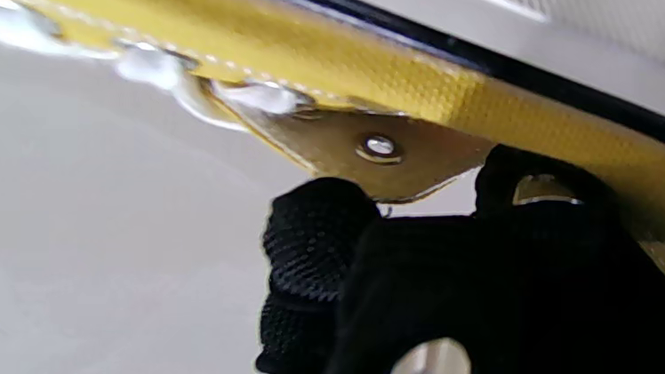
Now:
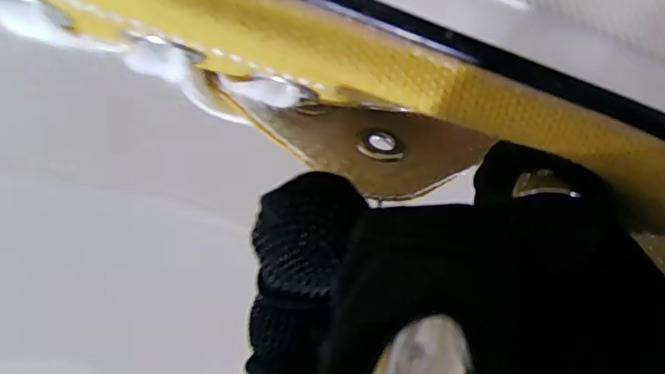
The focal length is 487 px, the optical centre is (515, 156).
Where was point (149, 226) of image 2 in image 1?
[56, 127]
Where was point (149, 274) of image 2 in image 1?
[57, 178]
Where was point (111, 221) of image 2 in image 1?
[14, 119]
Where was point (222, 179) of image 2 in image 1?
[136, 86]
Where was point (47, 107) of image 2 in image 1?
out of view
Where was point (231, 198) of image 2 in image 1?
[146, 106]
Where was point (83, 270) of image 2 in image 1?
out of view
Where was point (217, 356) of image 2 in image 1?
[133, 270]
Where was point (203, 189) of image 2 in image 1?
[114, 94]
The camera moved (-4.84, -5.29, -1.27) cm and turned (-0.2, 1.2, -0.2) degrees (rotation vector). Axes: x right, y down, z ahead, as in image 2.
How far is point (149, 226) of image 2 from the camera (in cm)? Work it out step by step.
In image 1: (56, 127)
Lens distortion: too large to triangulate
Depth ≈ 25.3 cm
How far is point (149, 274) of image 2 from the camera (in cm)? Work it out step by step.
In image 1: (57, 178)
Lens distortion: too large to triangulate
Depth ≈ 25.6 cm
